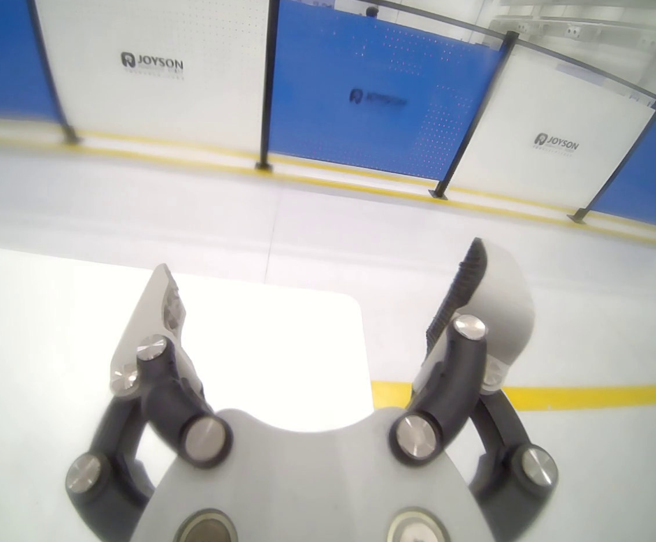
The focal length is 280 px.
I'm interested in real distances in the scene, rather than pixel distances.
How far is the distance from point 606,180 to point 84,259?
3839mm

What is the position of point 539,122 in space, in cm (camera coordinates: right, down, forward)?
(157.8, -110.0, 196.1)

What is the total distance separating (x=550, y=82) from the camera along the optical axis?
1.767 m

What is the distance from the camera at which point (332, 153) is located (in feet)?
6.722

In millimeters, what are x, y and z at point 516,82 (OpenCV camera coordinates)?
(1281, -1276, 1763)

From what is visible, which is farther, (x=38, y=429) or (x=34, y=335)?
(x=34, y=335)

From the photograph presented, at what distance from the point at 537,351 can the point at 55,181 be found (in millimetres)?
2819

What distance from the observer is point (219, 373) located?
14.43 inches

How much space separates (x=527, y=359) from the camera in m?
1.322

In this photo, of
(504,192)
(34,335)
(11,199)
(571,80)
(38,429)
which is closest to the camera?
(38,429)

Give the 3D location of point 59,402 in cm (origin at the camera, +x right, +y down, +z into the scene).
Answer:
(-31.1, 15.3, 30.3)

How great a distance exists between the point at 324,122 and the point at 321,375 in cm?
190.9

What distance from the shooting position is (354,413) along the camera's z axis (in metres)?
0.365

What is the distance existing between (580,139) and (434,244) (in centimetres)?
160.6

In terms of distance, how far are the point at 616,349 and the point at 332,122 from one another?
7.135 ft

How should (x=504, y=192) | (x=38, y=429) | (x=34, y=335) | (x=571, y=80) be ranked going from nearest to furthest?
(x=38, y=429), (x=34, y=335), (x=571, y=80), (x=504, y=192)

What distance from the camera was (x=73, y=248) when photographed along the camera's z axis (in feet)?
4.043

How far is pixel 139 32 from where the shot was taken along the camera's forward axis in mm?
1465

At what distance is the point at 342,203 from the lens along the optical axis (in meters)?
1.884

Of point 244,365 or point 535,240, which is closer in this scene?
point 244,365

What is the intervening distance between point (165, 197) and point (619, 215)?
3998mm

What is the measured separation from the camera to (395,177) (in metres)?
2.214

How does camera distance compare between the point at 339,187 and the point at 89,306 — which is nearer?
the point at 89,306
